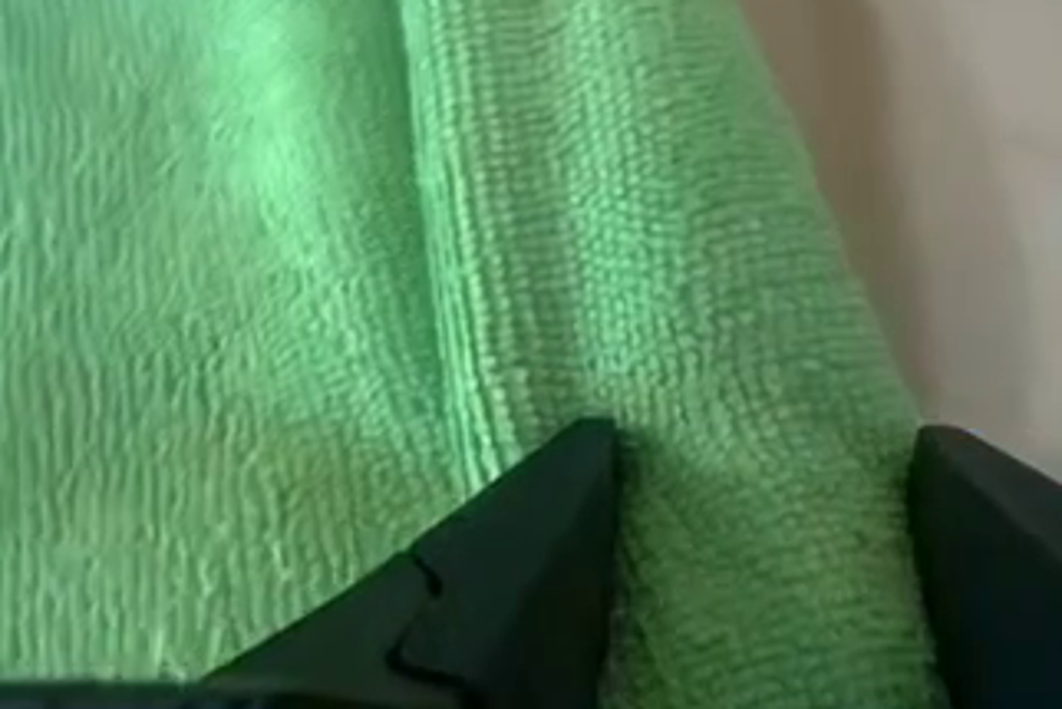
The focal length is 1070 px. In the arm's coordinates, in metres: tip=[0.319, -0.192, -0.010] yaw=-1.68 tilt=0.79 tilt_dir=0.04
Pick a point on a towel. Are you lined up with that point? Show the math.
Towel: pixel (219, 169)
Going straight down, the gripper lands at: (783, 479)
Gap right in the image ≈ -0.074 m
Gap up in the image ≈ 0.046 m
Image right, in the arm's axes = (cos(yaw), sin(yaw)) = (cos(-1.68), sin(-1.68)) = (-0.109, -0.994)
Image up, in the arm's axes = (-sin(yaw), cos(yaw)) = (0.994, -0.109)
Move = gap right * image right + gap up * image up = -0.074 * (-0.109, -0.994) + 0.046 * (0.994, -0.109) = (0.054, 0.069) m
Target = tip + move = (0.319, -0.192) + (0.054, 0.069) = (0.373, -0.123) m
Distance to move = sqrt(0.054^2 + 0.069^2) = 0.088 m
Lined up (within 0.02 m)? 0.088 >= 0.02, so no
